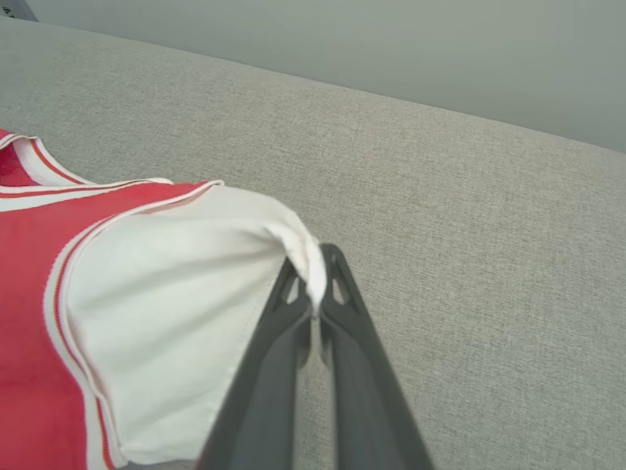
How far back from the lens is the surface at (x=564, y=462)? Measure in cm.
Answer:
21.8
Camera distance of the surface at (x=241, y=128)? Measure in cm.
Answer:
32.2
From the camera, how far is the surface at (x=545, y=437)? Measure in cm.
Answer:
22.3
